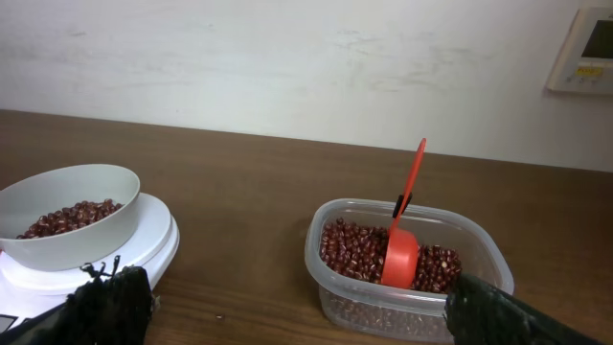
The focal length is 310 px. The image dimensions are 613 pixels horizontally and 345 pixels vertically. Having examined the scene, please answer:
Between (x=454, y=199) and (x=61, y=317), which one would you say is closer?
(x=61, y=317)

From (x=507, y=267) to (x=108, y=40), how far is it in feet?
2.390

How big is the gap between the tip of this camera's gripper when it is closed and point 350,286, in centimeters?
14.1

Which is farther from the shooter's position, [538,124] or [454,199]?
[538,124]

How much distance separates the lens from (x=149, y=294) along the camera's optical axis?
9.4cm

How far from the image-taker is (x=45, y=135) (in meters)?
0.589

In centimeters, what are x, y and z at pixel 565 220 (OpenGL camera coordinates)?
(37.0, -6.9, -43.5)

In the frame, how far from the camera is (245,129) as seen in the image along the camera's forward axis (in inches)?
25.60

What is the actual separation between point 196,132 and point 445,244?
516 millimetres

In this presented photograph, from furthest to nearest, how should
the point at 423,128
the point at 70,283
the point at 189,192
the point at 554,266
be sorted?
the point at 423,128 → the point at 189,192 → the point at 554,266 → the point at 70,283

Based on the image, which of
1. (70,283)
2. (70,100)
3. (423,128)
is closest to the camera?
(70,283)

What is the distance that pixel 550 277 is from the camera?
336 millimetres

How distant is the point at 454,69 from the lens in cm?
54.2

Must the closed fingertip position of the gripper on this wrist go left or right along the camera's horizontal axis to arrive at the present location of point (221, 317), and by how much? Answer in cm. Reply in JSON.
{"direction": "left", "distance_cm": 7.3}

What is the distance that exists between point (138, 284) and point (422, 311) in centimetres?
19.9

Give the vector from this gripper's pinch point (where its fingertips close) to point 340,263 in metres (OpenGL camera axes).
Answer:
(0.031, -0.043, -0.169)

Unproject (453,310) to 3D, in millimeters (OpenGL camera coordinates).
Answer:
(45, -42, -94)

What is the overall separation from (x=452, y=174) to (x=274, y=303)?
401 mm

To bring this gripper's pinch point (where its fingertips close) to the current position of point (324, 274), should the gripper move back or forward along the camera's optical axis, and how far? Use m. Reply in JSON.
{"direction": "forward", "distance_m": 0.135}

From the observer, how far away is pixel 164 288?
29.8 centimetres

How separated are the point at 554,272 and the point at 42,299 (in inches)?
19.77

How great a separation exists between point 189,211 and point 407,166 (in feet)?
1.225

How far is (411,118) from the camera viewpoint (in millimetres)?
592

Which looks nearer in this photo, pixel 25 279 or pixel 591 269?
pixel 25 279

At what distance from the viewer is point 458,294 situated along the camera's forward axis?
91 mm

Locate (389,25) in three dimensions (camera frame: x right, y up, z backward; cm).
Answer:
(14.5, 24.8, -52.4)

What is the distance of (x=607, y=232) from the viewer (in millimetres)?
417
